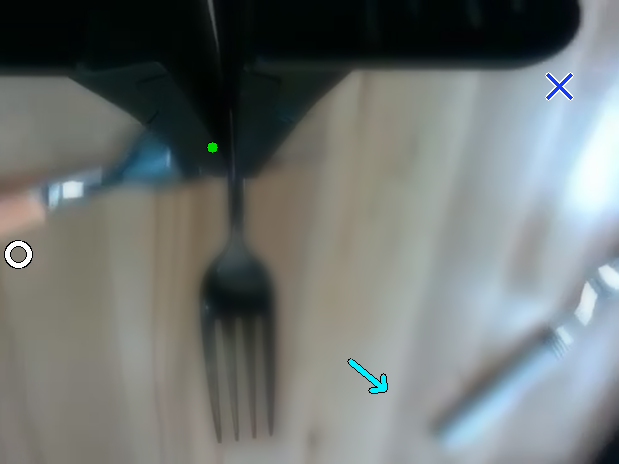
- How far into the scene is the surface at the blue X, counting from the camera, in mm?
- 168 millimeters.
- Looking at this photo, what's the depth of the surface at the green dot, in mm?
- 84 millimeters.
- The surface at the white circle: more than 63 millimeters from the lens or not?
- yes
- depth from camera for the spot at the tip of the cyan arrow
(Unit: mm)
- Maybe 222 millimeters.
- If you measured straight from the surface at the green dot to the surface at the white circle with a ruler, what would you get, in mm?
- Straight line: 94 millimeters.
